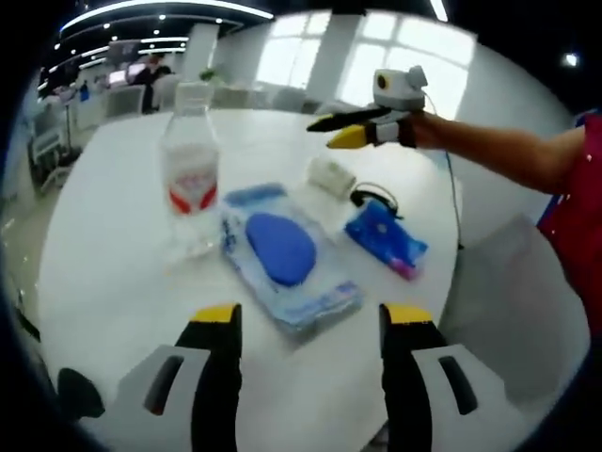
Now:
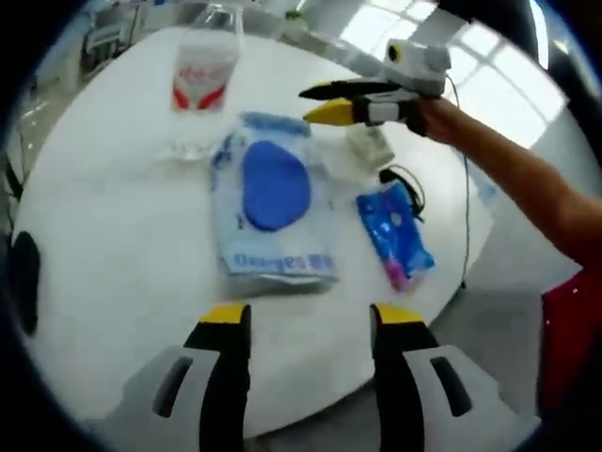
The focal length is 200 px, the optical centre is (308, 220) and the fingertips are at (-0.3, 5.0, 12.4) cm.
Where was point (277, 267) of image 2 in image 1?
[320, 305]
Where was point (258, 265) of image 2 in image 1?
[306, 311]
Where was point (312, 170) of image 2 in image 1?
[302, 221]
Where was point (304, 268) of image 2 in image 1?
[339, 298]
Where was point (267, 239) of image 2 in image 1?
[301, 290]
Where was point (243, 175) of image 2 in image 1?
[253, 249]
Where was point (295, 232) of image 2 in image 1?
[318, 274]
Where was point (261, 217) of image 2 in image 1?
[287, 276]
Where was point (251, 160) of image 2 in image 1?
[253, 234]
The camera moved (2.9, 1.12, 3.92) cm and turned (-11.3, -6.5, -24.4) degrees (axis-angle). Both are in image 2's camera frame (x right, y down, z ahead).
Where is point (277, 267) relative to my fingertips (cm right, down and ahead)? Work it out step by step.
In image 1: (320, 305)
Lens distortion: small
Corrected for the turn = (320, 305) rotated by (11.3, 6.5, 24.4) degrees = (315, 265)
Parallax in x = 315 - 277 = 38 px
Pixels from centre = 315 - 308 = 7 px
Depth = (focal length × move right - pixels from centre × move ahead) / parallax = (200 × 2.9 - 7 × 3.92) / 38 = (580 - 27.44) / 38 = 552.56 / 38 = 14.5 cm
Right of the camera = (x - centre x) × depth / focal length = (277 - 308) × 14.5 / 200 = -2.2 cm
Down from the camera = (y - centre y) × depth / focal length = (267 - 220) × 14.5 / 200 = 3.4 cm
Offset = (right, down, depth) - fingertips = (-2.2, 3.4, 14.5) - (-0.3, 5.0, 12.4) = (-1.9, -1.6, 2.1) cm
If I closed now, would that point be between the fingertips? no
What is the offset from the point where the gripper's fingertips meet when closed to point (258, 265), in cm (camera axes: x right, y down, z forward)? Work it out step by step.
In image 1: (306, 311)
Lens distortion: small
Corrected for the turn = (306, 311) rotated by (11.3, 6.5, 24.4) degrees = (301, 264)
Parallax in x = 301 - 258 = 43 px
Pixels from centre = 301 - 308 = -7 px
Depth = (focal length × move right - pixels from centre × move ahead) / parallax = (200 × 2.9 - (-7) × 3.92) / 43 = (580 - (-27.44)) / 43 = 607.44 / 43 = 14.1 cm
Right of the camera ≈ -3.7 cm
Down from the camera ≈ 3.2 cm
Offset = (right, down, depth) - fingertips = (-3.7, 3.2, 14.1) - (-0.3, 5.0, 12.4) = (-3.4, -1.8, 1.7) cm
If I closed now, would that point be between the fingertips? no
